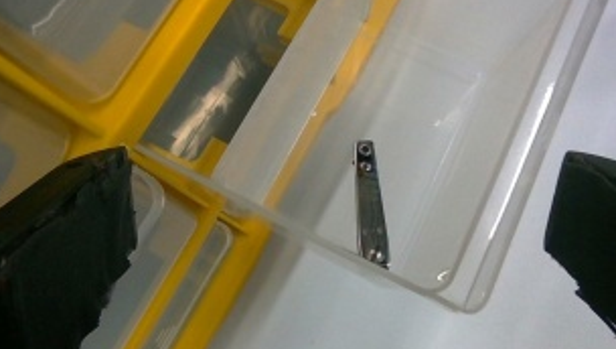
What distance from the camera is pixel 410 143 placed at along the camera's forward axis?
0.325m

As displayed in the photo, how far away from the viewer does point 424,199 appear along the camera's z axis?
0.314m

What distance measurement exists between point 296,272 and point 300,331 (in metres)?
0.038

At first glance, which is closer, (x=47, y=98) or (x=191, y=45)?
(x=47, y=98)

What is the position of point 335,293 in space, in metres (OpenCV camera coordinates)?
(0.018, 0.080, 0.302)

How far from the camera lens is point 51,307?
0.063 meters

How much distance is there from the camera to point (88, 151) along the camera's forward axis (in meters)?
0.109

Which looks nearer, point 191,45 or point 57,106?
point 57,106

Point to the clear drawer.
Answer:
[499, 112]

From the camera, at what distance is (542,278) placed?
0.297 m

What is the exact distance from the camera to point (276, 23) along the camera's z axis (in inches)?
8.98

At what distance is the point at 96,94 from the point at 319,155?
0.749ft

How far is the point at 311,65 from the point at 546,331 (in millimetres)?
228

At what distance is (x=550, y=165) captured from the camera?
1.039 feet

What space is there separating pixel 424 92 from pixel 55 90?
283 millimetres

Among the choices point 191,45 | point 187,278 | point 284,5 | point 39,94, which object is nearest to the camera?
point 39,94

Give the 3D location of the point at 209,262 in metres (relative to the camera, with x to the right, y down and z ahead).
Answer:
(-0.047, 0.042, 0.214)

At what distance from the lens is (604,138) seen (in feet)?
1.042
